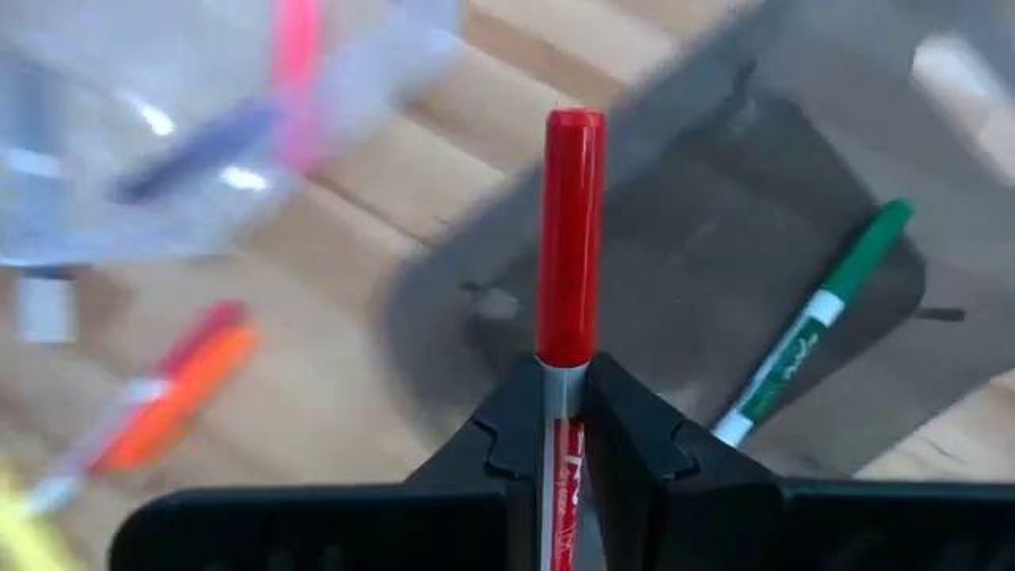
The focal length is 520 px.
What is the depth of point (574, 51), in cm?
23.0
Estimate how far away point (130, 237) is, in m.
0.243
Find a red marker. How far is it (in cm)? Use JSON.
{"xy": [576, 126], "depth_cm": 8.0}
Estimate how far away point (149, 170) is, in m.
0.243
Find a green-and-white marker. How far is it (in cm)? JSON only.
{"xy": [822, 310], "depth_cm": 21.3}
